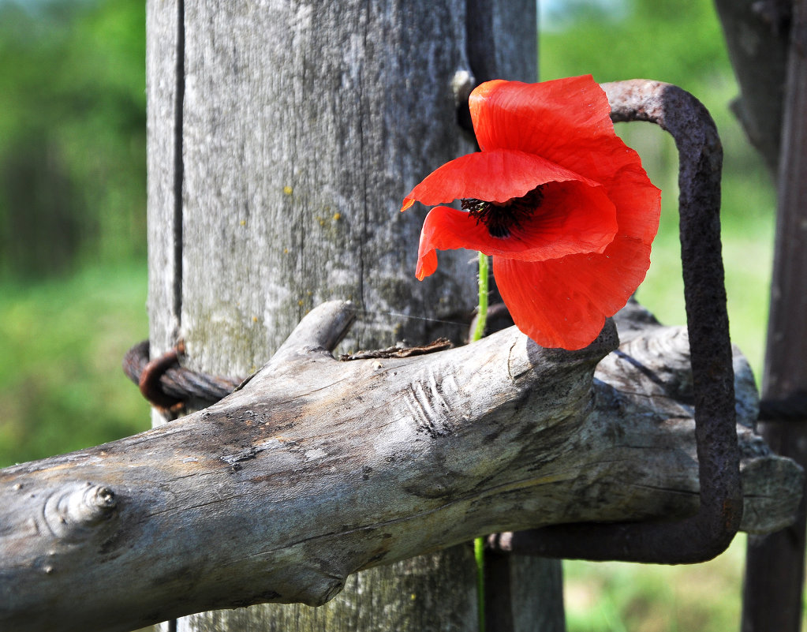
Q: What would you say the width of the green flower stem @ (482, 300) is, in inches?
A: About 0.1 in.
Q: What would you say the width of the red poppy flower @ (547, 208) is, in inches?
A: About 2.7 in.
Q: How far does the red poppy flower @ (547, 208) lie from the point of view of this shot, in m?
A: About 0.282 m.
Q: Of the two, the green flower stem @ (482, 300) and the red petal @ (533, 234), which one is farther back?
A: The green flower stem.
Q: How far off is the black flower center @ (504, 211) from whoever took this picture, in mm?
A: About 284 mm.
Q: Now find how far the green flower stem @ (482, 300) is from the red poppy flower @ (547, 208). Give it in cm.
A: About 5.4 cm.
